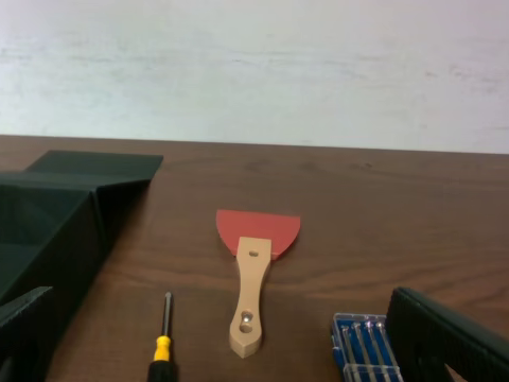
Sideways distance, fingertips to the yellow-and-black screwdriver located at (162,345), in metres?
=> 0.043 m left.
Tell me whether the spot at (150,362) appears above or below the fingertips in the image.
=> Below.
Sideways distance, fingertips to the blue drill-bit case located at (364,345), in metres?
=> 0.105 m right.
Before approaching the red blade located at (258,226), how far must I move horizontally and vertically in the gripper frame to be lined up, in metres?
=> 0.040 m right; 0.124 m down.
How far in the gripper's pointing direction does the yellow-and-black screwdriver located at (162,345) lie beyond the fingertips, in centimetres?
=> 11.0 cm.
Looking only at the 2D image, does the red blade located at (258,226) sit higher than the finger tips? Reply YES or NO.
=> YES.
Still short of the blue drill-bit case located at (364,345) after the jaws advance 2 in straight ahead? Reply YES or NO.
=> YES.
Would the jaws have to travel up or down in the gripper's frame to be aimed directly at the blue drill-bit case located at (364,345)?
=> Down.
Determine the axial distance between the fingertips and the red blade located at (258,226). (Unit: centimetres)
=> 25.8 cm.
